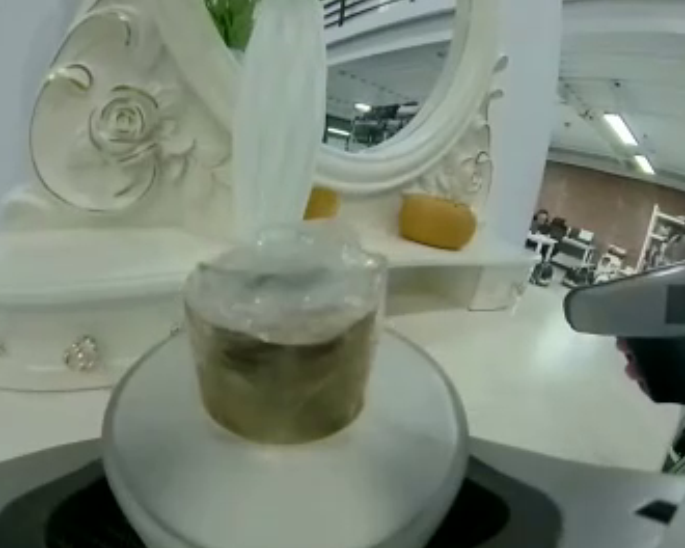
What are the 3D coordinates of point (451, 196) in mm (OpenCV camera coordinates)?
(180, -126, 505)

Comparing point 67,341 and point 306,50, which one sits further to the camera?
point 306,50

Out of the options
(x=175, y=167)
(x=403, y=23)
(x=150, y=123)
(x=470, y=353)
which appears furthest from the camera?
(x=403, y=23)

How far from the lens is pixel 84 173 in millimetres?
204

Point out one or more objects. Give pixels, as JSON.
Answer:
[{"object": "bottle", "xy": [283, 351]}]

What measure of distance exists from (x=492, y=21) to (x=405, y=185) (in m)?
0.35

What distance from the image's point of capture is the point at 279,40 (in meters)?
0.19

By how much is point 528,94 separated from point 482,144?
256mm

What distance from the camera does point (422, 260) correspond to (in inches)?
13.49

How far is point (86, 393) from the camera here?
0.17m

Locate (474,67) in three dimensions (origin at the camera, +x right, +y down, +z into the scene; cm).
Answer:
(22.3, -32.9, 45.0)

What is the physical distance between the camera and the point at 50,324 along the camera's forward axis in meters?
0.14

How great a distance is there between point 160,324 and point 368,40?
4.30 m

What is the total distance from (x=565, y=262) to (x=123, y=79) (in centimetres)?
737.2

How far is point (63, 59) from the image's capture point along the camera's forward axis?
0.533 feet

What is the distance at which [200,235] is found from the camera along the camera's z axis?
267 mm

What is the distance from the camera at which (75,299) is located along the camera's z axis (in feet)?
0.46

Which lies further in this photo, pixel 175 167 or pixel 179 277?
pixel 175 167
